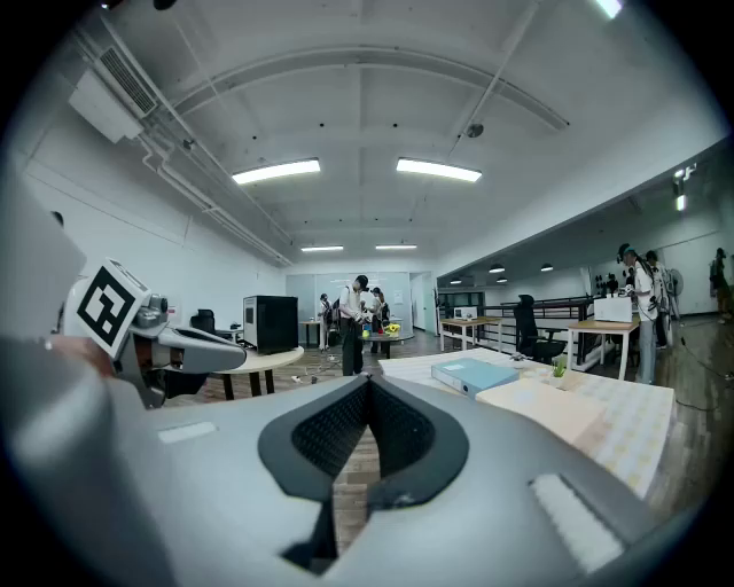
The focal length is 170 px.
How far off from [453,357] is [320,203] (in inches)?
162.79

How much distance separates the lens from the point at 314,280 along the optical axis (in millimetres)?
5670

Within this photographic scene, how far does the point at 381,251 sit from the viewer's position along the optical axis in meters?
5.922

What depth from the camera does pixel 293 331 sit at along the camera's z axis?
1433mm

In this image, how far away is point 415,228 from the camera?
5112mm

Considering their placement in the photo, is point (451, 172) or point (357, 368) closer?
point (451, 172)

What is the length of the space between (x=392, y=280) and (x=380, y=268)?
1.929ft

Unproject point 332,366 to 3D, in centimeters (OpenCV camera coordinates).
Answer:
(-74.0, 144.5, 312.5)

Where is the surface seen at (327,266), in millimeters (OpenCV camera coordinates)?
(-1469, -840, 5757)

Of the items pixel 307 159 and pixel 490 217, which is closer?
pixel 307 159

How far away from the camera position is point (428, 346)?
14.449 feet

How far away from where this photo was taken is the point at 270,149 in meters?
2.023

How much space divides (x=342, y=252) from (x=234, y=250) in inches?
131.10

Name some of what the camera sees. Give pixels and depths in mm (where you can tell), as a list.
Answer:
- box [545,400]
- binder [477,374]: 589 mm

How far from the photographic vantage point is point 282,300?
54.84 inches

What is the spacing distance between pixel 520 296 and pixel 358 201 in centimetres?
372.8

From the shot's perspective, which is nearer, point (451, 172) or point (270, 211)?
point (451, 172)

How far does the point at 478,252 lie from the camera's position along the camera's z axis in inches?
144.27
